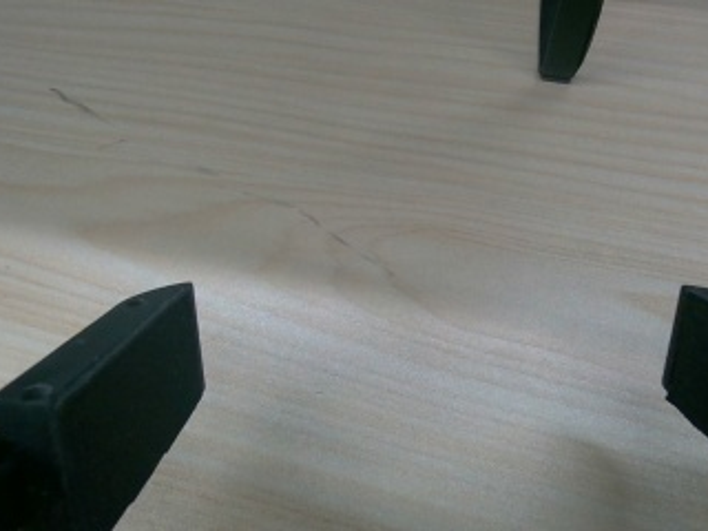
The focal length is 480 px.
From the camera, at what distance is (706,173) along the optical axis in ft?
0.74

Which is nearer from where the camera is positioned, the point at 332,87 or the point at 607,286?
the point at 607,286

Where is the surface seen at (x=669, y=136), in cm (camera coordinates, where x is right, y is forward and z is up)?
(16.7, 24.2, 6.9)

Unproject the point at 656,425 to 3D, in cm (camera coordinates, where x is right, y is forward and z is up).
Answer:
(10.5, 15.9, -5.6)

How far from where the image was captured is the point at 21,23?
322mm

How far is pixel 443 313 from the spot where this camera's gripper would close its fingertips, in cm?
8.1

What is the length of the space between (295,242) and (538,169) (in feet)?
0.41

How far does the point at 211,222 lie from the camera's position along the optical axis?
221mm

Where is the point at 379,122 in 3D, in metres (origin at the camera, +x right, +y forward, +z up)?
(0.014, 0.256, 0.076)

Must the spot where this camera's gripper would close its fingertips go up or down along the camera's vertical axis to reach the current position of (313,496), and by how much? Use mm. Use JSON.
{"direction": "down", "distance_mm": 67}

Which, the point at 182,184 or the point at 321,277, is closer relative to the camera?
the point at 321,277

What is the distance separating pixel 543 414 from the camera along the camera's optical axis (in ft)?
0.54

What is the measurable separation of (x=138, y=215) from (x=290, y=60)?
134mm

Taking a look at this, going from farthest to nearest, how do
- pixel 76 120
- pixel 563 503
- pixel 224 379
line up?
pixel 76 120 → pixel 224 379 → pixel 563 503

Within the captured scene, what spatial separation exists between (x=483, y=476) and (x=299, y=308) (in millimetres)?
91

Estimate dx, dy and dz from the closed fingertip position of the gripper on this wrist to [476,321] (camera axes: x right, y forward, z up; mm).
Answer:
(32, 75, -16)

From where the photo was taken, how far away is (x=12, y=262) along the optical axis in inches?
8.33

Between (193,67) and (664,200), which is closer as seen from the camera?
(664,200)

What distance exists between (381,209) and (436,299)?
5.3 centimetres

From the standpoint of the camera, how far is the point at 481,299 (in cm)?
19.2

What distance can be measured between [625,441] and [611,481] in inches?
0.60

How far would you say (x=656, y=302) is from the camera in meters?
0.19

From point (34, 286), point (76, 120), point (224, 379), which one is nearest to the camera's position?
point (224, 379)

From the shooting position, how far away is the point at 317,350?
7.17 inches

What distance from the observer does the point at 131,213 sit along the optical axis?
225 mm

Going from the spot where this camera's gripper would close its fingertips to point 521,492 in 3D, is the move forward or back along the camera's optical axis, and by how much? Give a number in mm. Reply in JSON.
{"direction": "forward", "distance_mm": 39}

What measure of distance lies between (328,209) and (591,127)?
0.15 metres
